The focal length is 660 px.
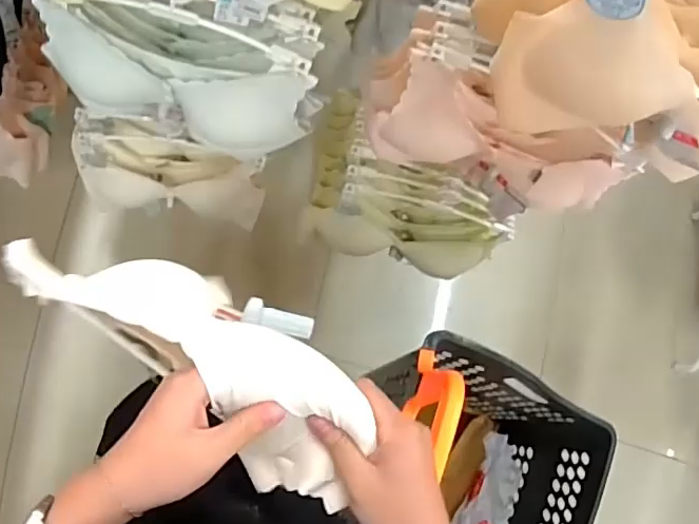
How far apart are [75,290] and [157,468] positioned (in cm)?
16.9

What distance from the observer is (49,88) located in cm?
99.5

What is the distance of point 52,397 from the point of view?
129.8 centimetres

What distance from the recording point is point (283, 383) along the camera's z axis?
0.367m

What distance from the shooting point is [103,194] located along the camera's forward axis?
3.332 ft

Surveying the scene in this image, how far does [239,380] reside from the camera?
0.364m

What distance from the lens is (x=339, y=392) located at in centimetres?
37.4

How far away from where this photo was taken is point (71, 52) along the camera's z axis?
0.650m

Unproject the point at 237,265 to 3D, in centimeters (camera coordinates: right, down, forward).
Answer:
(-24.7, 0.6, 144.5)

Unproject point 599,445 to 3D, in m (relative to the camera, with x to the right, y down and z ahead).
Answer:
(0.467, 0.305, 1.104)

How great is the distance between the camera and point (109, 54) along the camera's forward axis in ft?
2.119

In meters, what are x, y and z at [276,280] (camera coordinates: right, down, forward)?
(-0.170, 0.043, 1.537)

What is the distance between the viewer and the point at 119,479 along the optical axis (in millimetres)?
328
